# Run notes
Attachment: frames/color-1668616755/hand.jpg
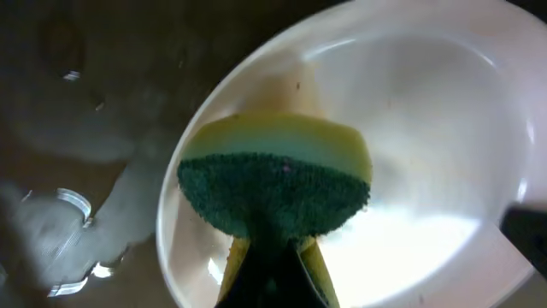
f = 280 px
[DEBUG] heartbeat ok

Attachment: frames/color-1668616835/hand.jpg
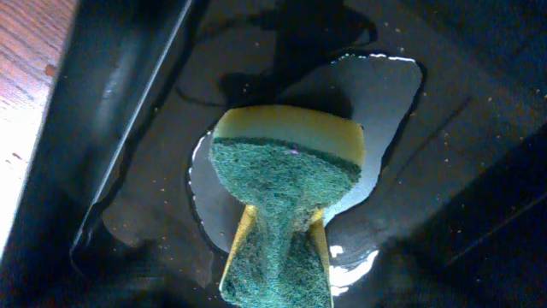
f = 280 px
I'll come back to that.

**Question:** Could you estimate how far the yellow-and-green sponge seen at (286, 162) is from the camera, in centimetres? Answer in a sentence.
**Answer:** The camera depth at the yellow-and-green sponge seen at (286, 162) is 9.1 cm.

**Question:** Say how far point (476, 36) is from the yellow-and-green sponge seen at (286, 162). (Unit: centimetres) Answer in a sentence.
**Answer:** From point (476, 36) to the yellow-and-green sponge seen at (286, 162) it is 8.5 cm.

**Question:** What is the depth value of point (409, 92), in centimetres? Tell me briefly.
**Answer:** Point (409, 92) appears at a camera distance of 11.2 cm.

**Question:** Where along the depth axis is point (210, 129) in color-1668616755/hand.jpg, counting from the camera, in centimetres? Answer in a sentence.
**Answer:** The range from the camera to point (210, 129) in color-1668616755/hand.jpg is 9.0 cm.

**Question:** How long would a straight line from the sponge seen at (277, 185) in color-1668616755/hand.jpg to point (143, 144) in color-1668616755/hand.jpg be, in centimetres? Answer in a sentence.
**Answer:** Going straight from the sponge seen at (277, 185) in color-1668616755/hand.jpg to point (143, 144) in color-1668616755/hand.jpg covers 6.5 cm.

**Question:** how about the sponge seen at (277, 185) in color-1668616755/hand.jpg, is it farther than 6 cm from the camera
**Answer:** yes

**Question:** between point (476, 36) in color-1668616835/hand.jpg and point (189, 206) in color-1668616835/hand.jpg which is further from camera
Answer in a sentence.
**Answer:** Between point (476, 36) in color-1668616835/hand.jpg and point (189, 206) in color-1668616835/hand.jpg, the one lying at greater depth is point (189, 206) in color-1668616835/hand.jpg.

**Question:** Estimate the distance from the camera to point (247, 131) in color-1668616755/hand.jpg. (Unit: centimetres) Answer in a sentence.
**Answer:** The distance from the camera to point (247, 131) in color-1668616755/hand.jpg is 8.7 cm.

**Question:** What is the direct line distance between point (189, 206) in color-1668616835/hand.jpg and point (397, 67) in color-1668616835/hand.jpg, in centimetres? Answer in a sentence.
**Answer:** The estimated distance from point (397, 67) in color-1668616835/hand.jpg to point (189, 206) in color-1668616835/hand.jpg is 11.7 cm.

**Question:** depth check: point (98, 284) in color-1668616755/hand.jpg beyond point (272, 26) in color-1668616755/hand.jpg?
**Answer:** yes

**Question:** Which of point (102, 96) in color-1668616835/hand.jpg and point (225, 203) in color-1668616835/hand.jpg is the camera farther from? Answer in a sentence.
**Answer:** Measured from the camera, the farther of point (102, 96) in color-1668616835/hand.jpg and point (225, 203) in color-1668616835/hand.jpg is point (225, 203) in color-1668616835/hand.jpg.

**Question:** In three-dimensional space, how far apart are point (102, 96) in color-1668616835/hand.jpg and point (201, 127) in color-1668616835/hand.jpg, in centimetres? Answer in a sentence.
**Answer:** Point (102, 96) in color-1668616835/hand.jpg and point (201, 127) in color-1668616835/hand.jpg are 4.0 cm apart.

